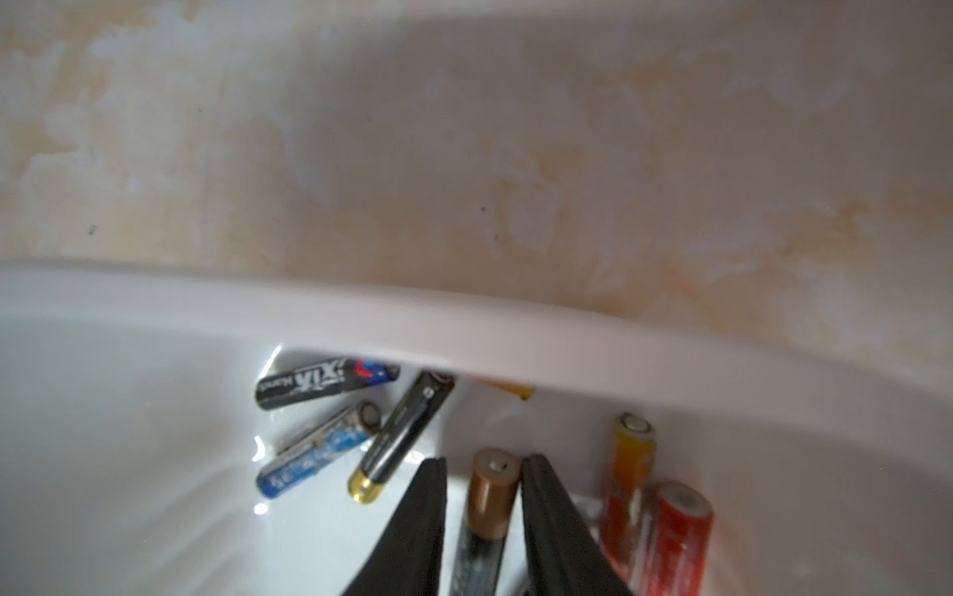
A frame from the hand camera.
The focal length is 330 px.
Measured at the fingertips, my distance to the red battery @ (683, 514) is 0.05 metres.
